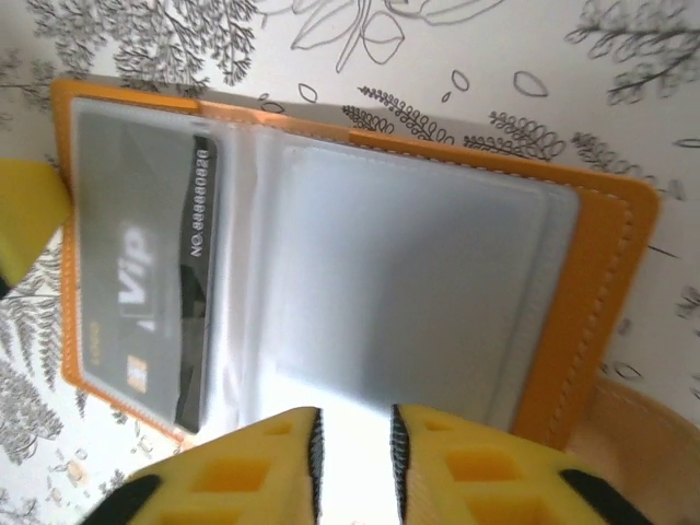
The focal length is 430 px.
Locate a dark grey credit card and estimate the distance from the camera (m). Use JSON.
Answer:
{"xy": [140, 306], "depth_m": 0.125}

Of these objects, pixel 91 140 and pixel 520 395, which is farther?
pixel 91 140

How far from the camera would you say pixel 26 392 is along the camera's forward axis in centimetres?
18.5

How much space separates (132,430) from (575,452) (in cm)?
15.0

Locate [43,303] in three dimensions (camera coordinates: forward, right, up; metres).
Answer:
(0.162, -0.119, -0.016)

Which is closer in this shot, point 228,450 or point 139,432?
point 228,450

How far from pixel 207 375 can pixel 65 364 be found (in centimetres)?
6.9

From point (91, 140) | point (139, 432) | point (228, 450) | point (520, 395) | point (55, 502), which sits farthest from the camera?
point (55, 502)

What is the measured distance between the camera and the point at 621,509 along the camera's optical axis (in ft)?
0.178

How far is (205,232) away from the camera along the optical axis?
10.9 centimetres

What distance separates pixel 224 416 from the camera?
0.411 feet

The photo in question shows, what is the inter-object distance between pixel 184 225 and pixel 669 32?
4.27 inches

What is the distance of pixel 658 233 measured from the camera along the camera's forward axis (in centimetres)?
7.8

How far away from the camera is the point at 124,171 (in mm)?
118

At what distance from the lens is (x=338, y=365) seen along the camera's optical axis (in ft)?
0.352

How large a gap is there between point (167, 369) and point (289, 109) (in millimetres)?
82

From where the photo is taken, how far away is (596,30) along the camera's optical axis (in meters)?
0.074

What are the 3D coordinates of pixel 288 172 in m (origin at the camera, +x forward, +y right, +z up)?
(0.099, -0.015, 0.021)
